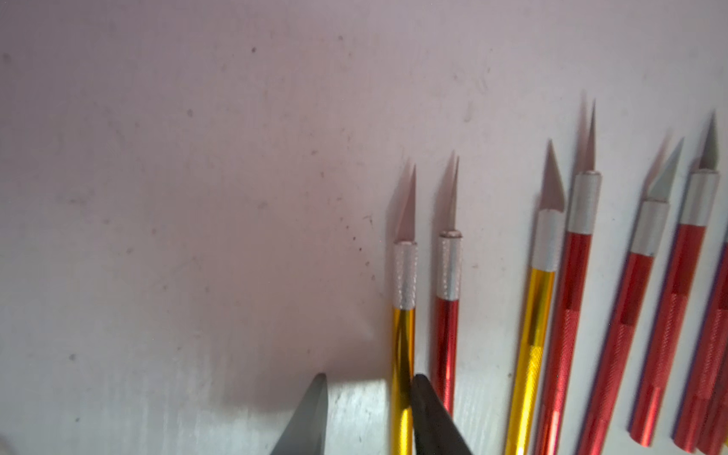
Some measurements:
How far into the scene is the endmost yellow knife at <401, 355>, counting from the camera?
9.9 cm
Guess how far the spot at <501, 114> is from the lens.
9.6 cm
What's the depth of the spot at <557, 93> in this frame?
10.0 cm
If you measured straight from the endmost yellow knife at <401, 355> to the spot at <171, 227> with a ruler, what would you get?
8.1 cm
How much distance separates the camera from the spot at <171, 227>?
8.1 cm
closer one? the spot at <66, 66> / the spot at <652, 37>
the spot at <66, 66>
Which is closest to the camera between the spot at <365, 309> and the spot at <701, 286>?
the spot at <365, 309>
